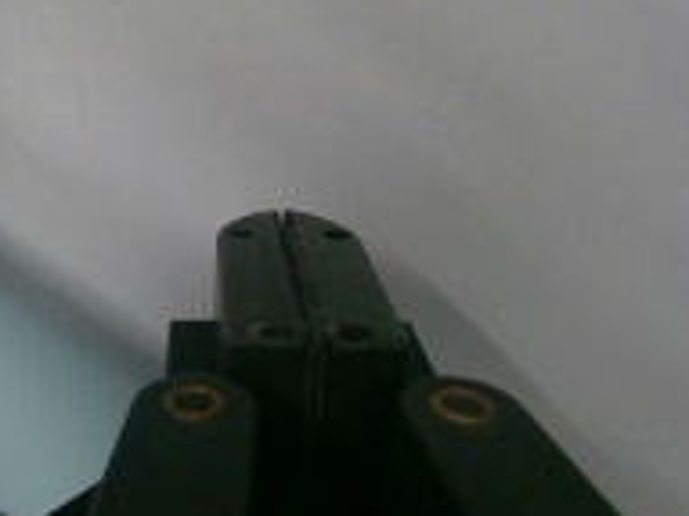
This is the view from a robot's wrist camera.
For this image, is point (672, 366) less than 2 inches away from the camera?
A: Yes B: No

B

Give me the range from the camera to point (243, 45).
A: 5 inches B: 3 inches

A

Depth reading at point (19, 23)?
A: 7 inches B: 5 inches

B

